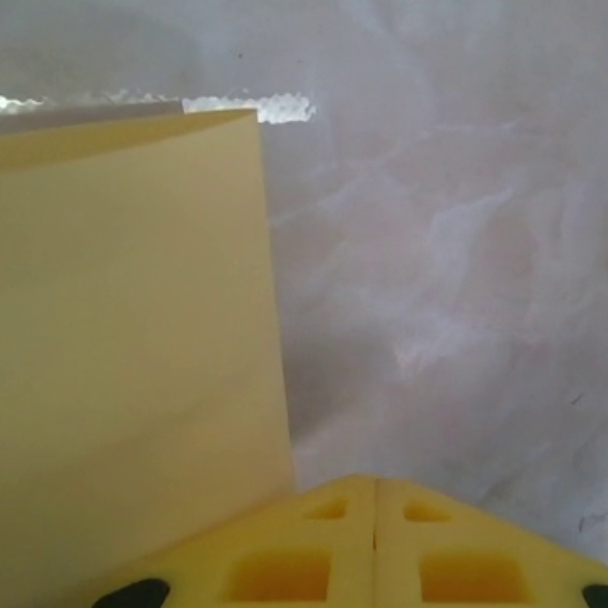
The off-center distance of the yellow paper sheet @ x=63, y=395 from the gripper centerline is 0.030 metres to the left.
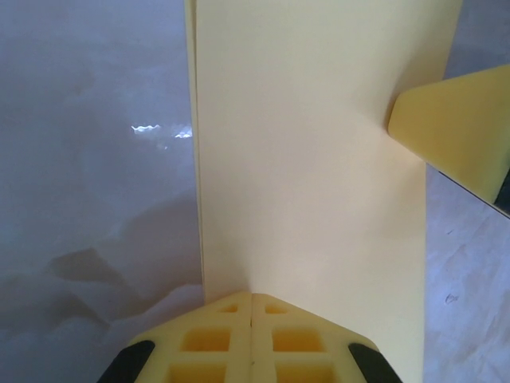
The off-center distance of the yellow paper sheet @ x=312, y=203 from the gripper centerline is 0.019 metres to the right.
